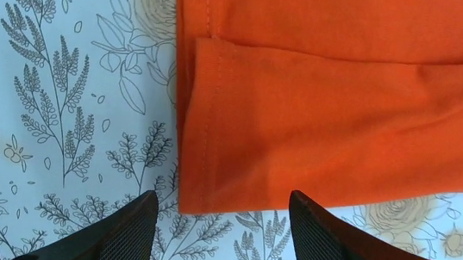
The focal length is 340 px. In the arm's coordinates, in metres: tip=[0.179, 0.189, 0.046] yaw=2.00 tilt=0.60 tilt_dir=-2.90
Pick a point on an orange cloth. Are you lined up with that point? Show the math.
Orange cloth: pixel (339, 77)
Where the gripper would land if lowered vertically: (215, 175)
Gap right in the image ~ 0.063 m
Gap up in the image ~ 0.049 m
Image right, in the arm's axes = (cos(yaw), sin(yaw)) = (cos(2.00), sin(2.00)) = (-0.416, 0.909)
Image up, in the arm's axes = (-sin(yaw), cos(yaw)) = (-0.909, -0.416)
Move = gap right * image right + gap up * image up = 0.063 * (-0.416, 0.909) + 0.049 * (-0.909, -0.416) = (-0.071, 0.037) m
Target = tip + move = (0.179, 0.189) + (-0.071, 0.037) = (0.108, 0.226) m
Length of the move = sqrt((-0.071)**2 + 0.037**2) = 0.080 m
Lined up (within 0.02 m)? 0.080 >= 0.02, so no
